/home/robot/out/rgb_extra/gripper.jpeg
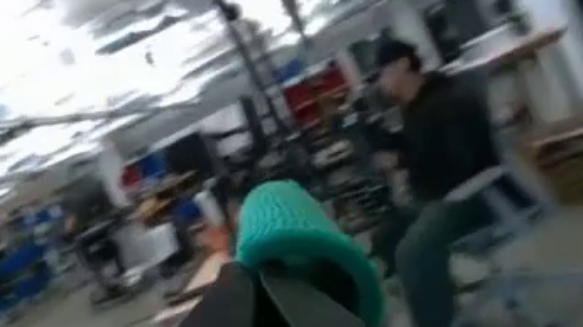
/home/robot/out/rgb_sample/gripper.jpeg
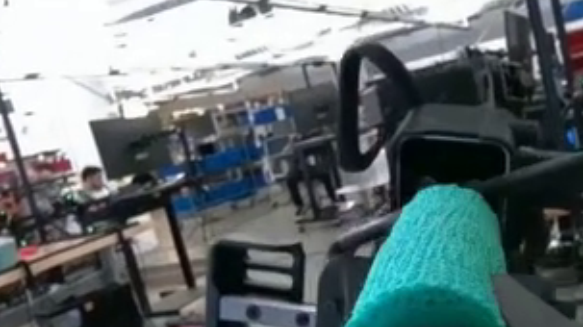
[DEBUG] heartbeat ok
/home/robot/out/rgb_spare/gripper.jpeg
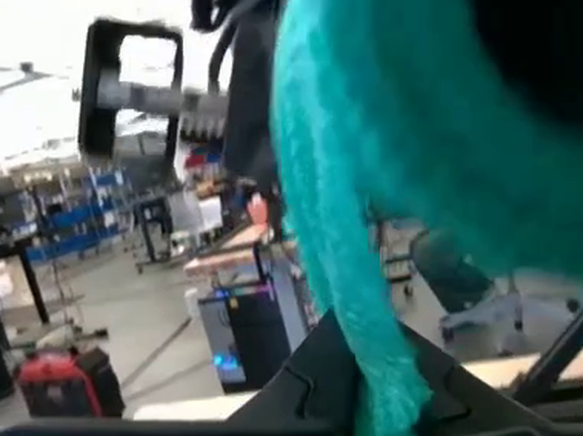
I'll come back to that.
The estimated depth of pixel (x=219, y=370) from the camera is 2.55m.
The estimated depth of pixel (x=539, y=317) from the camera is 2.25m.
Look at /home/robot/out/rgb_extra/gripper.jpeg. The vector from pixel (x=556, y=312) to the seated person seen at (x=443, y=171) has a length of 0.79m.
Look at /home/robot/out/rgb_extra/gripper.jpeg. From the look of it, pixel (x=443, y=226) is 2.23m from the camera.
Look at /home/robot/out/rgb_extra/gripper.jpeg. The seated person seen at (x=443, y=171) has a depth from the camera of 2.25m.
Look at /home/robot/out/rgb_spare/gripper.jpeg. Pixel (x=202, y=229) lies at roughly 3.80m from the camera.
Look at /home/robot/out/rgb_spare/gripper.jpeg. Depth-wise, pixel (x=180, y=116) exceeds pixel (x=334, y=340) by 0.11m.
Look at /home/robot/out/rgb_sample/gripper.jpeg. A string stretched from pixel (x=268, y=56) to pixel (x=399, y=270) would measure 5.45m.
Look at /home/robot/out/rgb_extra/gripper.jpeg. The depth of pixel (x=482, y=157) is 2.23m.
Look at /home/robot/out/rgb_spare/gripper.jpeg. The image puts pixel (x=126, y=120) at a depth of 0.20m.
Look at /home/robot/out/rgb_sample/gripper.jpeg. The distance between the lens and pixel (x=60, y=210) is 3.96m.
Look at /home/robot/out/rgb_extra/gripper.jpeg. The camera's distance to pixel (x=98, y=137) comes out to 4.75m.
